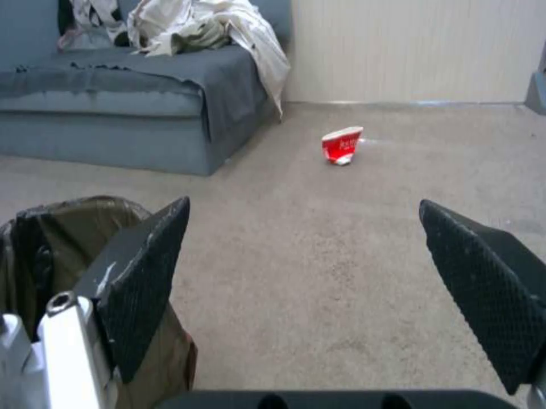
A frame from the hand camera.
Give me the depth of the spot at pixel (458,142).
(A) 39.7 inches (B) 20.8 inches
A
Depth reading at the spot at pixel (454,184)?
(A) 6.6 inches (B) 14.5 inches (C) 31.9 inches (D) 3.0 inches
C
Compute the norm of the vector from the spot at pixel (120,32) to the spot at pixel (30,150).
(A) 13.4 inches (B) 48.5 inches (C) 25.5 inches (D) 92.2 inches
C
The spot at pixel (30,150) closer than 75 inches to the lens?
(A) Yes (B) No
A
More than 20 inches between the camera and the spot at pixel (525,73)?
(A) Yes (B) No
A
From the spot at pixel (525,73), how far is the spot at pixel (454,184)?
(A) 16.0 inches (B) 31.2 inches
B
